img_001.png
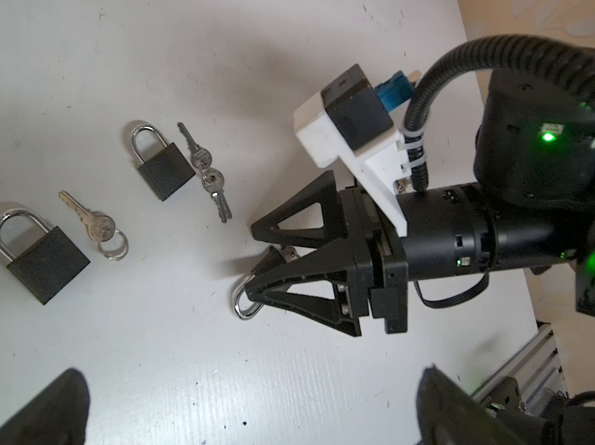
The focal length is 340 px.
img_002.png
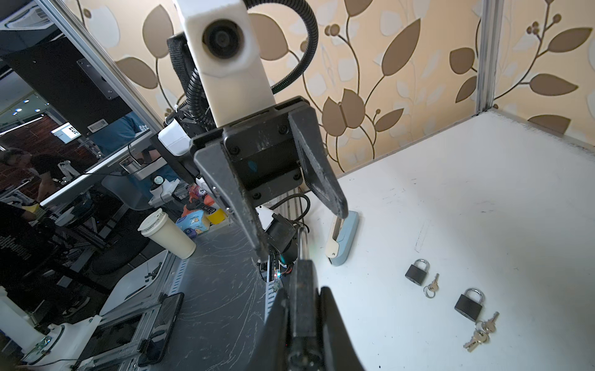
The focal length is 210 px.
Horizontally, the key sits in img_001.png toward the left.
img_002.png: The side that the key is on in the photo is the right.
